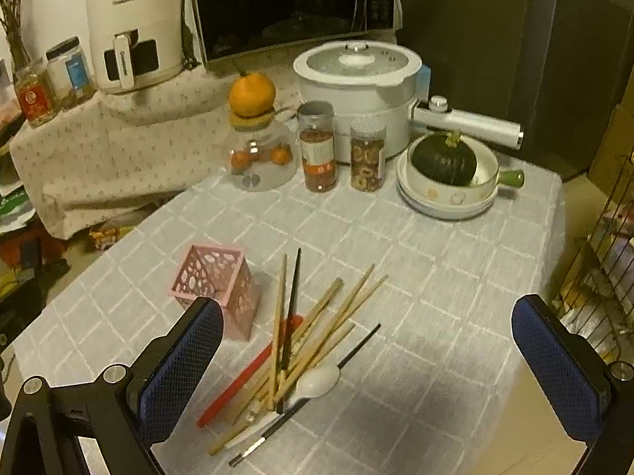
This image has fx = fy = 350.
Query: Approaching the dark green squash to sweep it apart from the orange at (252, 92): come at it from the left or right, in camera terms?
Result: left
Query: Which direction, right or left in the image, do you nudge the dark green squash to move it farther from the orange at (252, 92)?
Result: right
